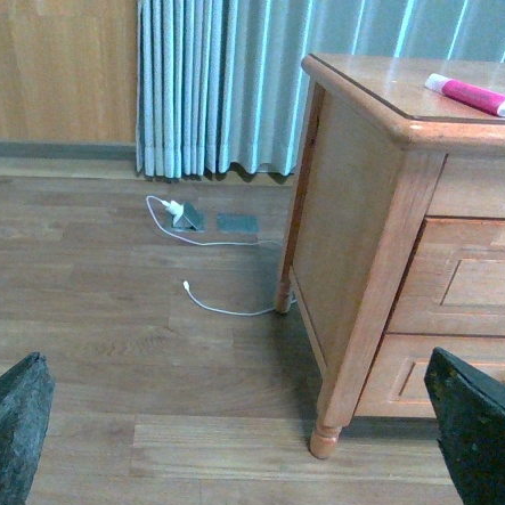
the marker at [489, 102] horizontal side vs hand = right
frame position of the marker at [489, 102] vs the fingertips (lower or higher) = higher
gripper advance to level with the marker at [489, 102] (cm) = 35.9
